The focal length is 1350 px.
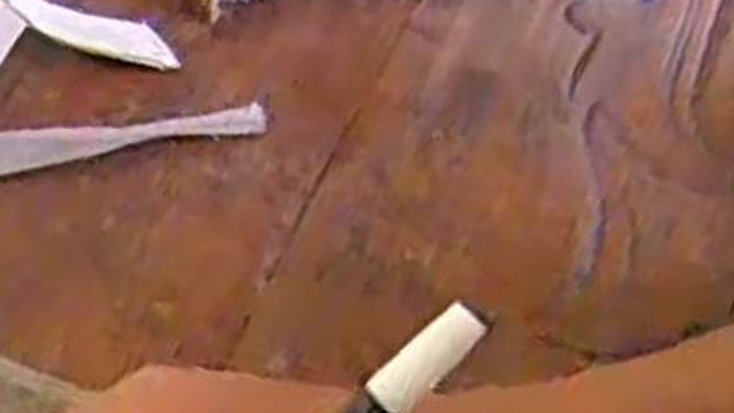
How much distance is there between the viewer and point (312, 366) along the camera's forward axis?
16.83 inches

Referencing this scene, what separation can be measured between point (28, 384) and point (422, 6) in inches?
9.07

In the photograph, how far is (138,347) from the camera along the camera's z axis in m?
0.426

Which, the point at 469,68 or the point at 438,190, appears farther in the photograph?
the point at 469,68

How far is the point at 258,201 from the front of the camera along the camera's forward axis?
466 mm

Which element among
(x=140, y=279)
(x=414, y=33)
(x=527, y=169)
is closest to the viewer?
(x=140, y=279)

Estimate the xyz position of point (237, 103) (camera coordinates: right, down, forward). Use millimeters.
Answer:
(-47, -37, 489)

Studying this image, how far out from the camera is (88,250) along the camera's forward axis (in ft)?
1.461

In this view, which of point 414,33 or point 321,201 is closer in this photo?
point 321,201

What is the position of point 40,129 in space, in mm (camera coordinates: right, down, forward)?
(-112, -26, 463)

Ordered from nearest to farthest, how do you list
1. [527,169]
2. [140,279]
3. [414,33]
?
[140,279] < [527,169] < [414,33]

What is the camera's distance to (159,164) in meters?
0.467

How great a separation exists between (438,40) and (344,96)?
0.162 ft

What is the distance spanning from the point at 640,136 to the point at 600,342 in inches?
3.76

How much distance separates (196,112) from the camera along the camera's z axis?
0.482m

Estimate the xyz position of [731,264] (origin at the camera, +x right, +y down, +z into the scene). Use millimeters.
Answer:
(126, 20, 471)

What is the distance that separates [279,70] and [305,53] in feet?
0.052

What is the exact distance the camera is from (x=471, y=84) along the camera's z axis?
51.7cm

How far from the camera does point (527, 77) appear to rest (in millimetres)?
524

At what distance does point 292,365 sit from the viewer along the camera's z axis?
1.400 ft

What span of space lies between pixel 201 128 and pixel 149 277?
65 millimetres

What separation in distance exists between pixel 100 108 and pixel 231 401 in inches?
8.77
